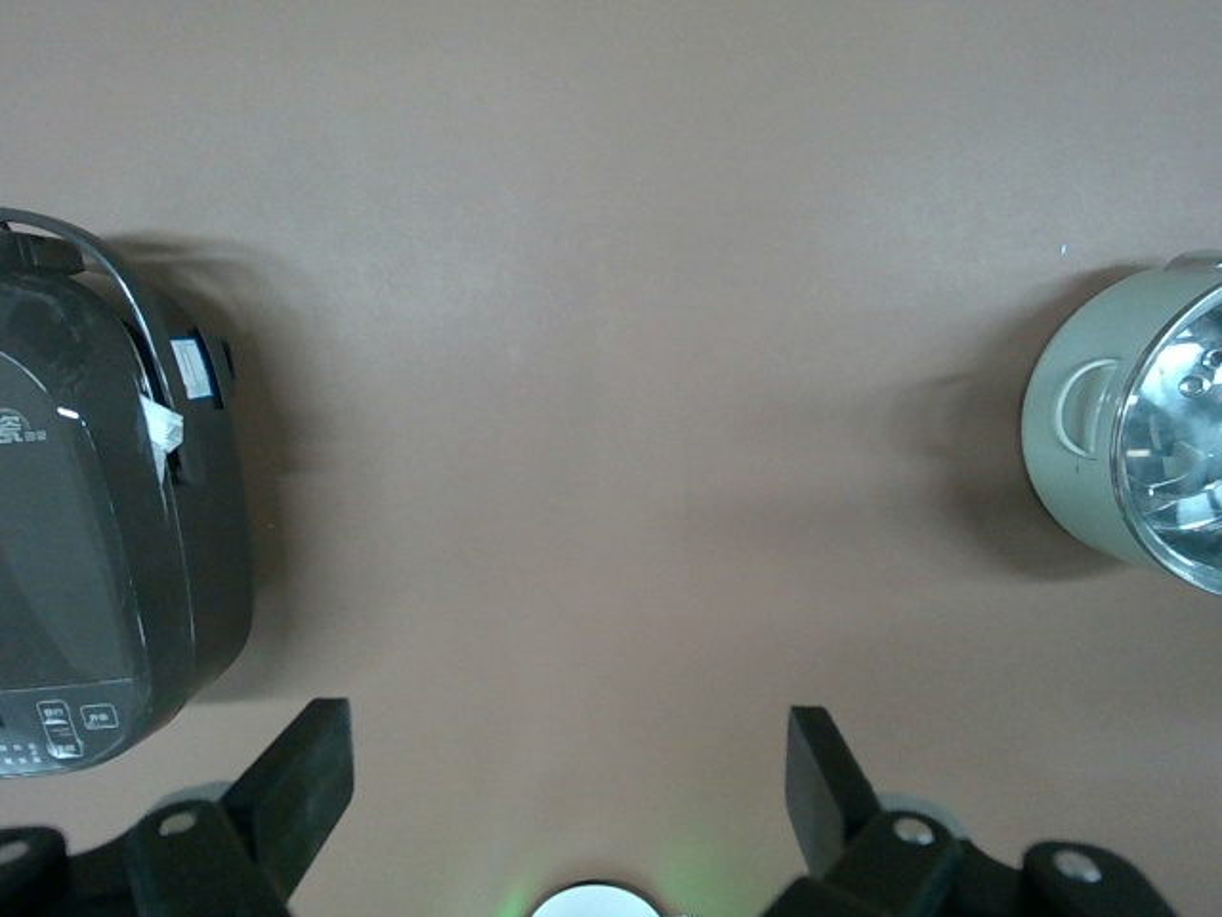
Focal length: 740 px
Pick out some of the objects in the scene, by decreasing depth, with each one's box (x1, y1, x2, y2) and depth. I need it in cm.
- white round object: [1022, 252, 1222, 594]; 50.5 cm
- black rice cooker: [0, 208, 252, 778]; 47.3 cm

